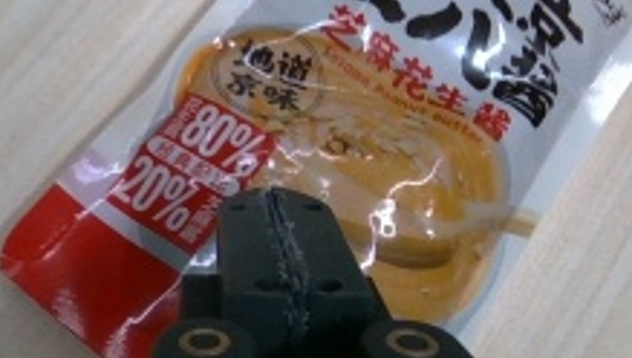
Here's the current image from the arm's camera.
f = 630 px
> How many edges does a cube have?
A cube has twelve edges.
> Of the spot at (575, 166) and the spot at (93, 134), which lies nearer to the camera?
the spot at (93, 134)
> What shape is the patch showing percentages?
It is roughly rectangular.
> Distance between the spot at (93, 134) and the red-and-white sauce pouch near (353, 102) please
5.7 centimeters
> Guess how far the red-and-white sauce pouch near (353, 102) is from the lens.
13.8 centimeters
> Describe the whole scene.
A shiny packet with Chinese writing lies at an angle on a pale, wood-like surface. Its front shows a creamy orange-brown sauce, with red areas toward the lower left. A dark gripper reaches in from the bottom edge, in front of the packet.
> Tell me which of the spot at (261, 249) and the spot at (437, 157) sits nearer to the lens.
the spot at (261, 249)
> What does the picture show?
The picture shows a close-up of a glossy packet of sesame peanut butter on a light surface, with a black gripper in front of it.
